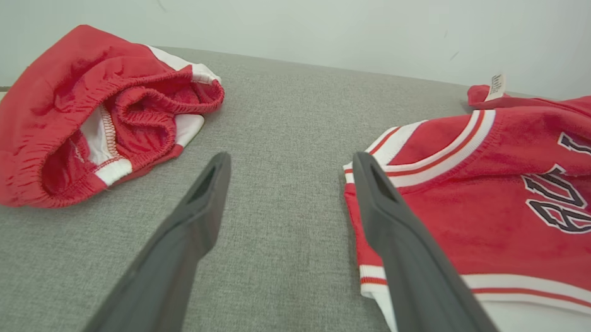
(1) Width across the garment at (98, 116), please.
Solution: 11.0 cm
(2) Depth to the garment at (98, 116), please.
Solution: 20.3 cm
